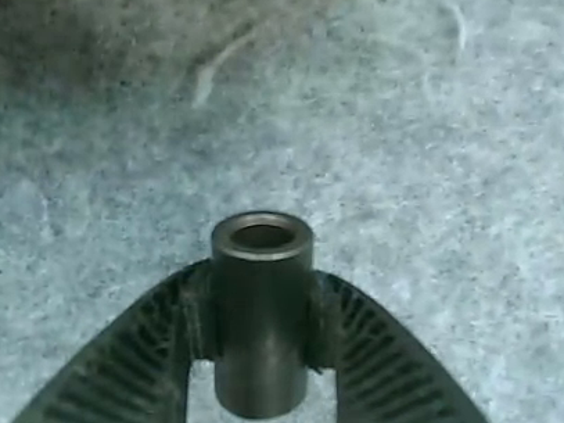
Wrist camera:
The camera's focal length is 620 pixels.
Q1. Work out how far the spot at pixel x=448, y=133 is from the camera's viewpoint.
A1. Approximately 6 inches.

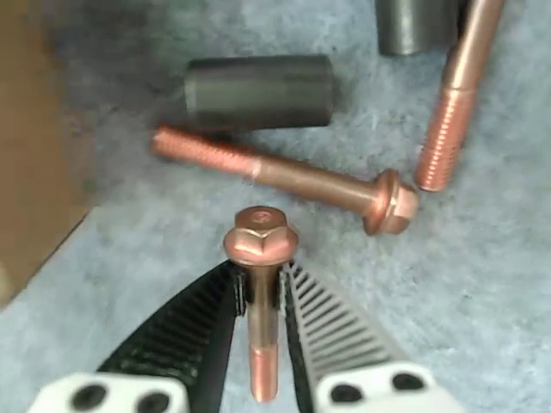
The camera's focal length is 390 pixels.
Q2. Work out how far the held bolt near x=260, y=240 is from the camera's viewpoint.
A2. Approximately 4 inches.

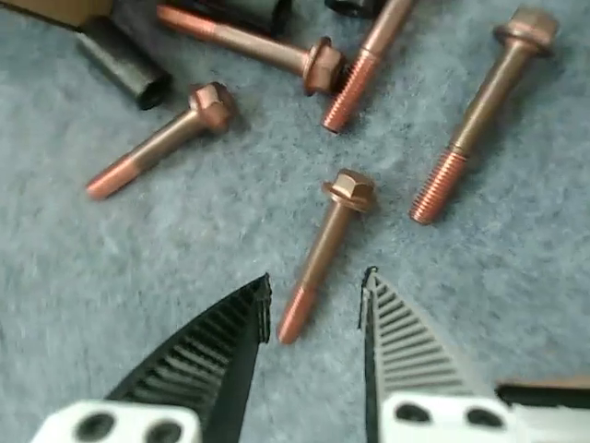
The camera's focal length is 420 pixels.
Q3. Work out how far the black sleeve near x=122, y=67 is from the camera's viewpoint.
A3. Approximately 6 inches.

